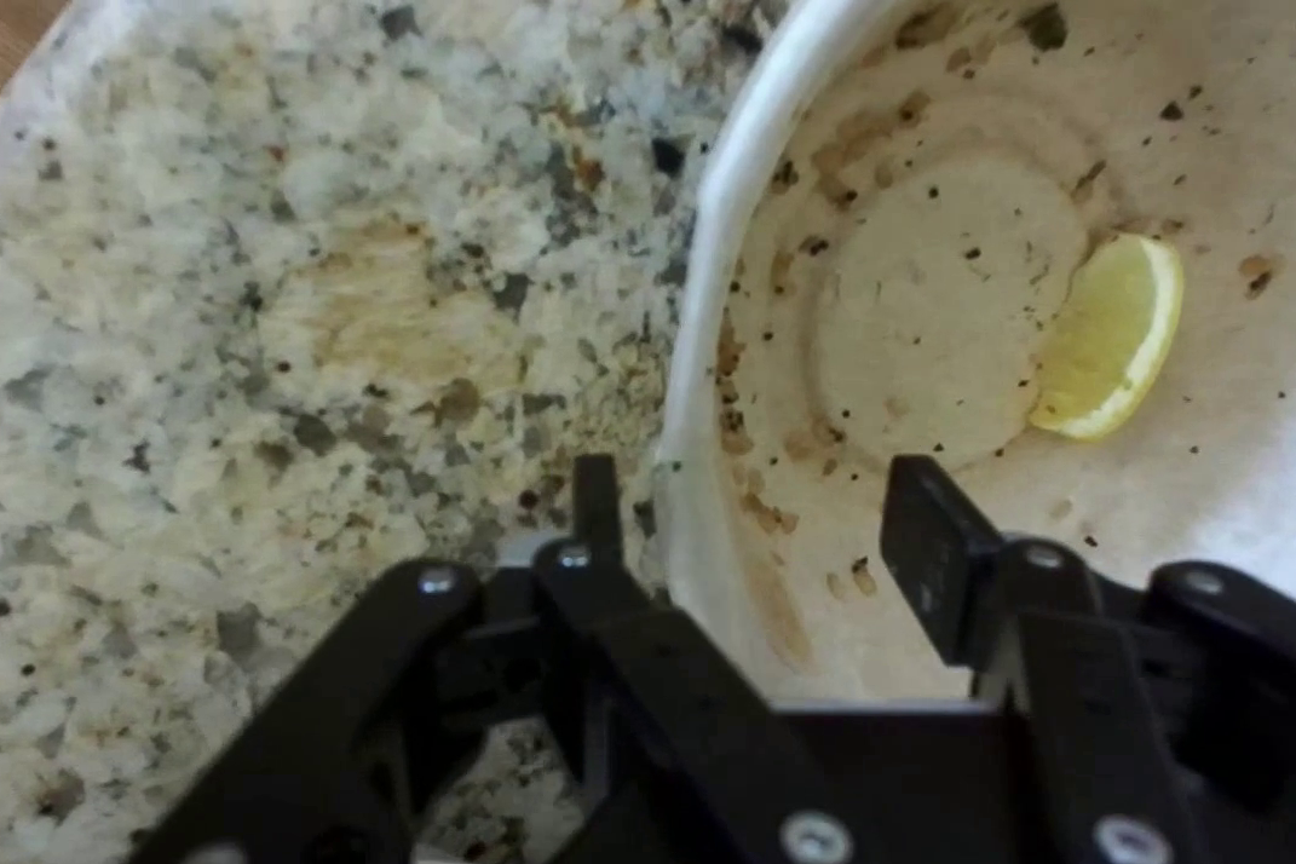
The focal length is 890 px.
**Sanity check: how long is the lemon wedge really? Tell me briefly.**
Probably 2.1 inches.

